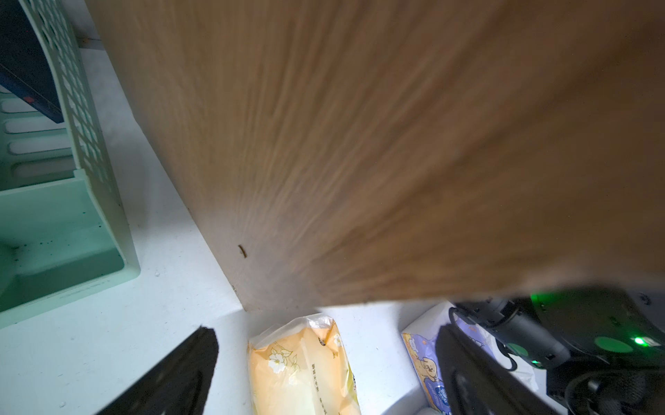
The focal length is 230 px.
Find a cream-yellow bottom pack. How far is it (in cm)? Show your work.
Pixel: (301, 376)
Opposite edges: (249, 374), (348, 363)
Size in pixels = √((348 − 249)² + (374 − 363)²) = 100 px
Physical size ≈ 10.4 cm
Depth = focal length × physical size / size in pixels = 230 × 10.4 / 100 = 23.9 cm
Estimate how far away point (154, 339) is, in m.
0.226
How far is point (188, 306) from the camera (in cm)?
24.6
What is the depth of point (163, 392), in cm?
6.5
